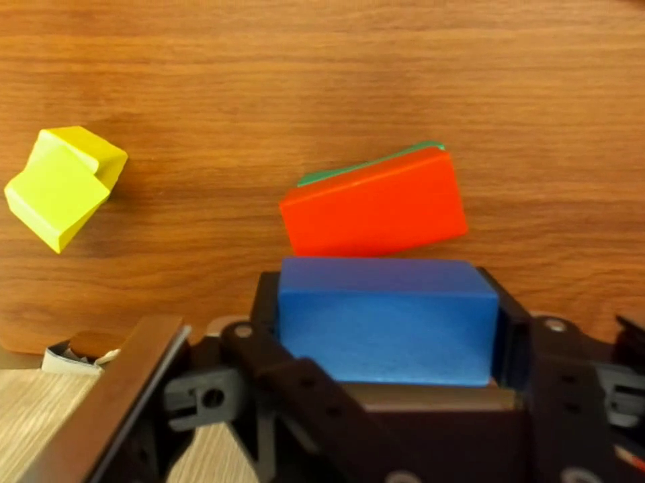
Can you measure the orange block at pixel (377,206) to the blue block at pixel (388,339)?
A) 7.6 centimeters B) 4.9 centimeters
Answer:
B
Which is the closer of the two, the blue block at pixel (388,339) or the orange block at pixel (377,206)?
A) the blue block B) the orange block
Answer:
A
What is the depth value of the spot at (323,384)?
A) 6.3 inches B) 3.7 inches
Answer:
B
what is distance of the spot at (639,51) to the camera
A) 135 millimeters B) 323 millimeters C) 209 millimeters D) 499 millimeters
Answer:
C
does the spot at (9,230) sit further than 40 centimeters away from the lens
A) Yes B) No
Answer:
B
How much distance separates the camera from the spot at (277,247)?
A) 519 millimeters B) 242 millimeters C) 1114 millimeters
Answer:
B
